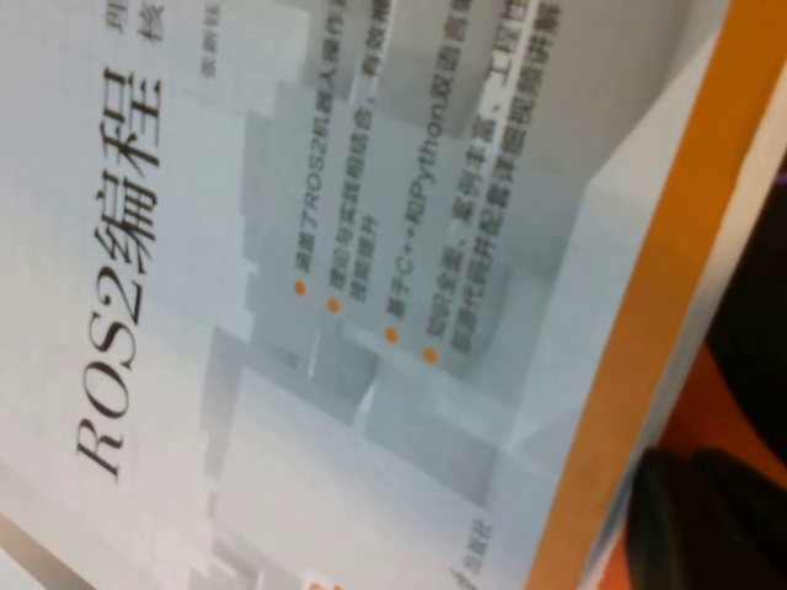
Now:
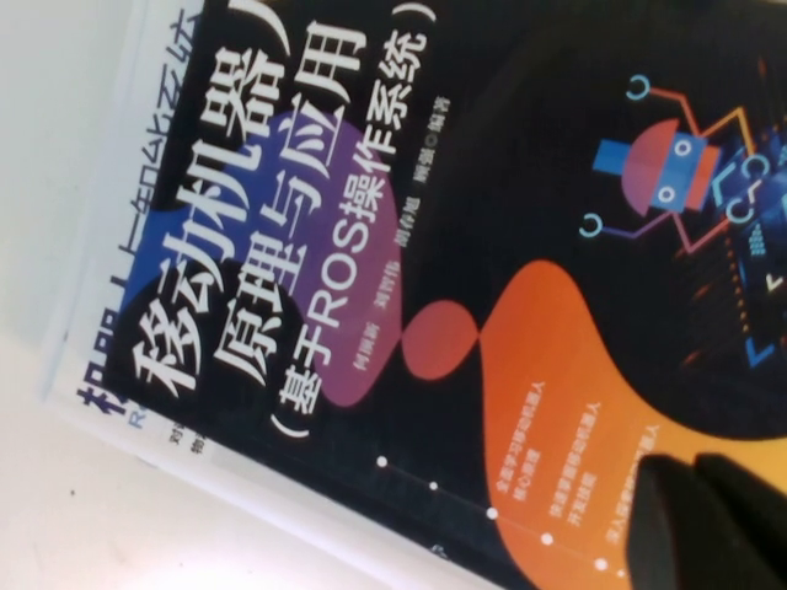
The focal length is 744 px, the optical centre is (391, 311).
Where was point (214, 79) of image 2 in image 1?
out of view
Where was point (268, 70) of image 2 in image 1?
out of view
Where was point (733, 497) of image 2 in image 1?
on the gripper
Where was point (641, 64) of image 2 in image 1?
out of view
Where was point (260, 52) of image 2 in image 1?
out of view
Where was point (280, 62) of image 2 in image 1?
out of view
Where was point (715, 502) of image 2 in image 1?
on the gripper
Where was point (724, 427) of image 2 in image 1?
out of view
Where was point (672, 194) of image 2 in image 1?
out of view
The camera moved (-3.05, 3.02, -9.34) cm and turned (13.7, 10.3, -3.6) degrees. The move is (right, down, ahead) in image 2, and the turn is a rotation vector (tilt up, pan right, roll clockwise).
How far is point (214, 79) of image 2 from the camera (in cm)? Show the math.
Same point in image 1: out of view, so can't triangulate
Depth by eye: about 26.2 cm
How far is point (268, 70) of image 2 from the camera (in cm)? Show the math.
Same point in image 1: out of view, so can't triangulate
Depth by eye: about 25.1 cm
